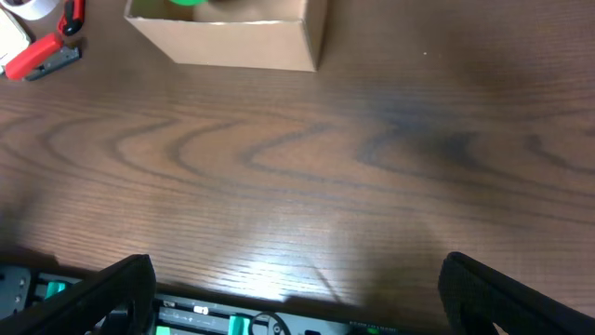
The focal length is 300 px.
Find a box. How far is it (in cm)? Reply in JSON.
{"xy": [226, 33], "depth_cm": 30.2}
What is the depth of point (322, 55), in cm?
36.4
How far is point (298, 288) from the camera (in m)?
0.320
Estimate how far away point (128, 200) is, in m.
0.381
